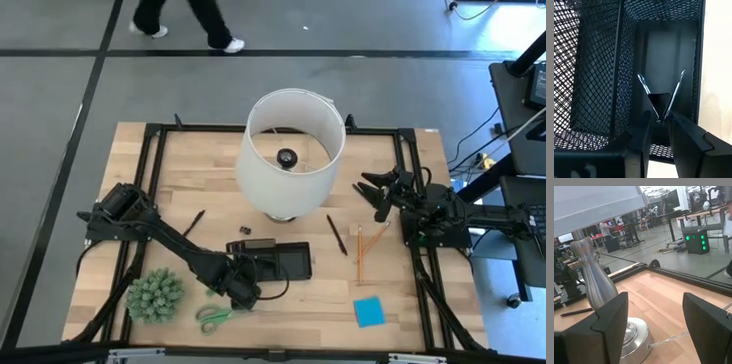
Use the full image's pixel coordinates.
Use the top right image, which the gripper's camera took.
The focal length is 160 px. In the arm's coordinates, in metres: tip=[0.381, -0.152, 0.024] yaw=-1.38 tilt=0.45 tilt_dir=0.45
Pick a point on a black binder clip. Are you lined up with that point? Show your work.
Black binder clip: at (659, 101)
Where the gripper would land: (656, 115)
Error right in the picture ≈ 0.003 m
Error up in the picture ≈ 0.013 m
Picture right, in the arm's axes = (cos(yaw), sin(yaw)) = (cos(-1.38), sin(-1.38)) = (0.190, -0.982)
Picture up, in the arm's axes = (-sin(yaw), cos(yaw)) = (0.982, 0.190)
Move = error right · picture right + error up · picture up = 0.003 · (0.190, -0.982) + 0.013 · (0.982, 0.190) = (0.013, 0.000) m
Goal = tip + move = (0.381, -0.152) + (0.013, 0.000) = (0.394, -0.152) m
Distance to move = √(0.013² + 0.000²) = 0.013 m
Lined up (within 0.02 m)? 0.013 < 0.02, so yes
